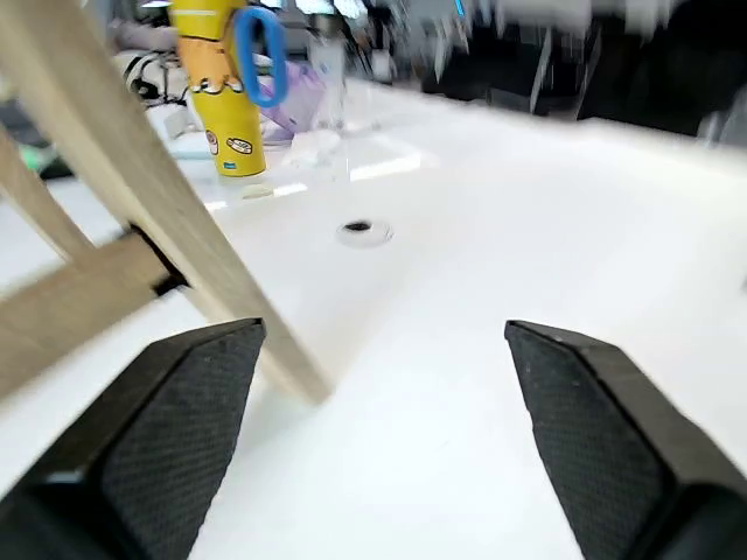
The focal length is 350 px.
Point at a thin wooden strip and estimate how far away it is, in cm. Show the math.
Pixel: (63, 309)
Edges: (45, 277), (86, 339)
Size in the image = √((86 − 45)² + (339 − 277)²) = 74 px
Actual size ≈ 2.2 cm
Distance from the camera = focal length × actual size ÷ size in the image = 350 × 2.2 ÷ 74 = 10.4 cm
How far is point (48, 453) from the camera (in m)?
0.047
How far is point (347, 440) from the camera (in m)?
0.189
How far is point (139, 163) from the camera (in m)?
0.098
